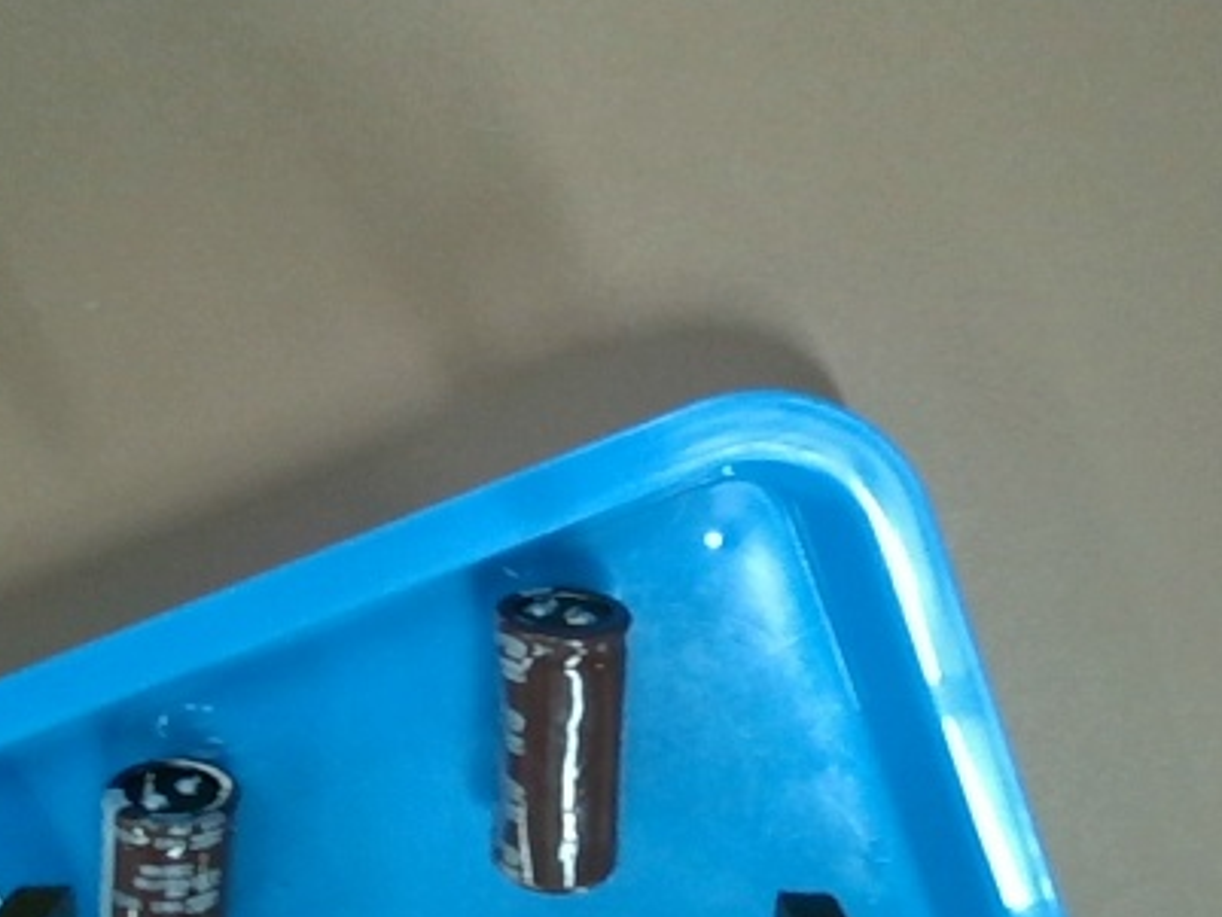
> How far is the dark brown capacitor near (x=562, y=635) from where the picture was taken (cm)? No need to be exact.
It's 24 centimeters away.
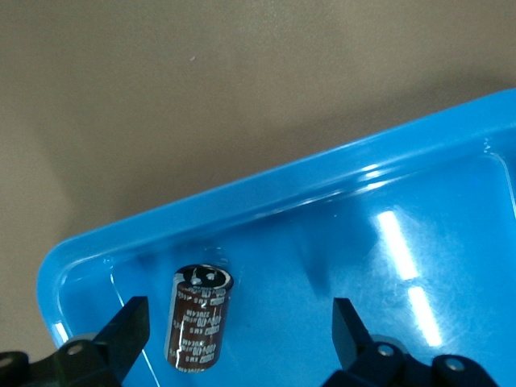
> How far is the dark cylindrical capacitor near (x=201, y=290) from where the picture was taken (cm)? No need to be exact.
It's 15 centimeters away.
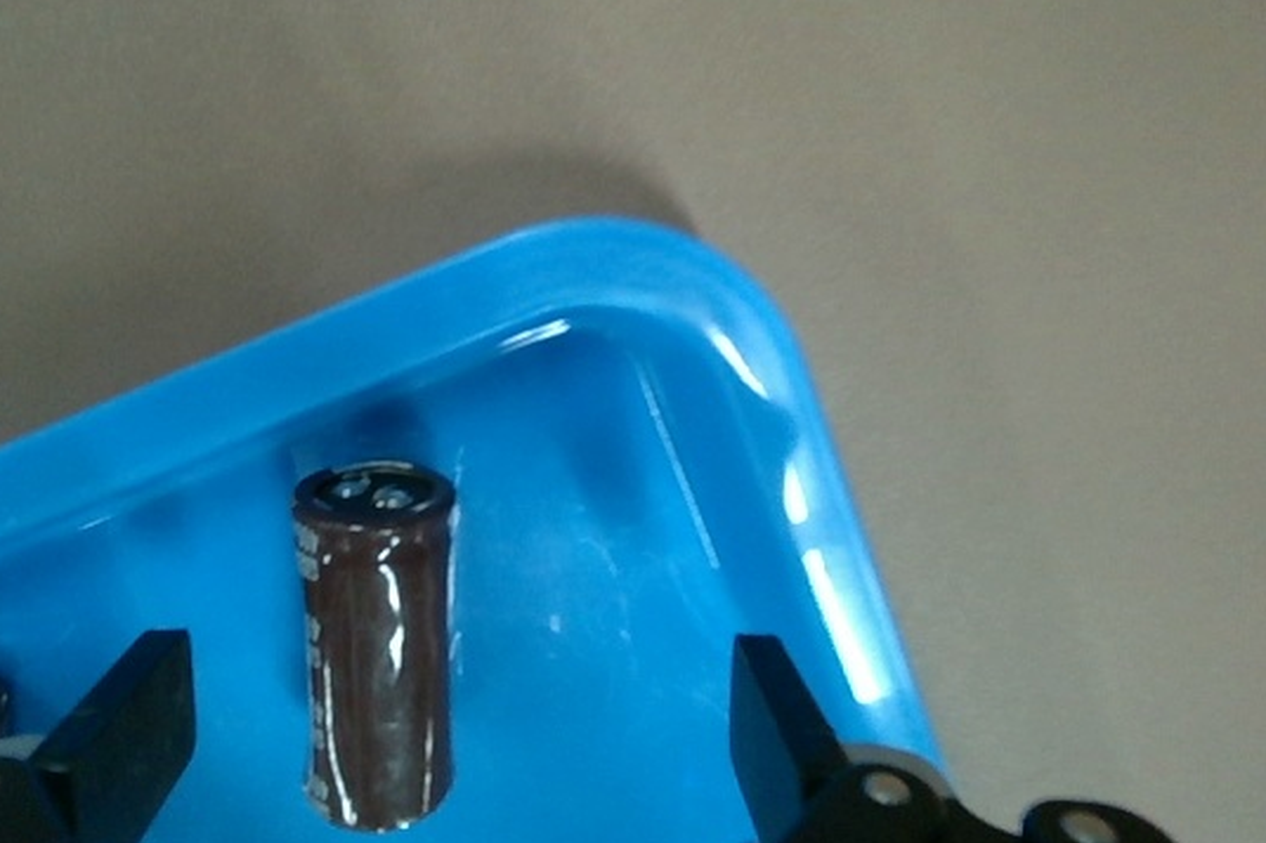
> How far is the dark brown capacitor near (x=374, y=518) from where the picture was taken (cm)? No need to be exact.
It's 15 centimeters away.
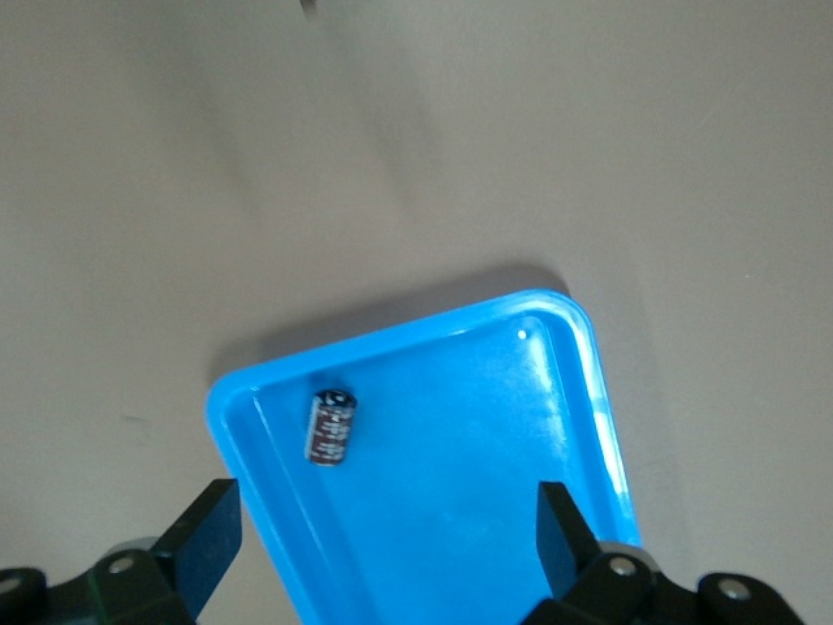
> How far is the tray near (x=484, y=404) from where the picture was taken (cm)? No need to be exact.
It's 36 centimeters away.
